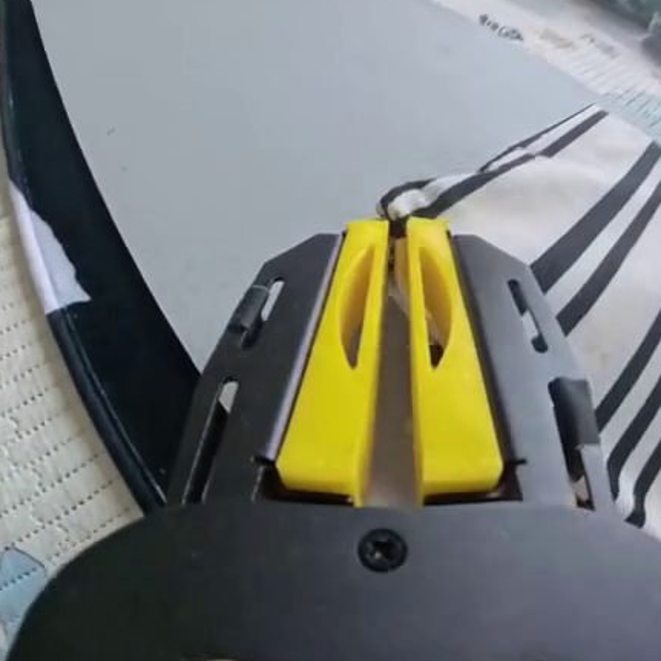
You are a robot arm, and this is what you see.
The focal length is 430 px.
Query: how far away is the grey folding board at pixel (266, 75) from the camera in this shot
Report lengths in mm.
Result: ~333 millimetres.
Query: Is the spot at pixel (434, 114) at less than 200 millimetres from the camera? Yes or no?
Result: No.
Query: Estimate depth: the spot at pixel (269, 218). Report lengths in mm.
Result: ~255 millimetres.
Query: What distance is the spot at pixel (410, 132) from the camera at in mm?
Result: ~309 millimetres.
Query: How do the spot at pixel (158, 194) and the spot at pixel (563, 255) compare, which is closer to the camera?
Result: The spot at pixel (563, 255).
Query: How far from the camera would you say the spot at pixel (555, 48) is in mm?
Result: ~464 millimetres.
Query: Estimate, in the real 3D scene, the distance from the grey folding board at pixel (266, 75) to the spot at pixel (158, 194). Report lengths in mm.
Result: ~163 millimetres.
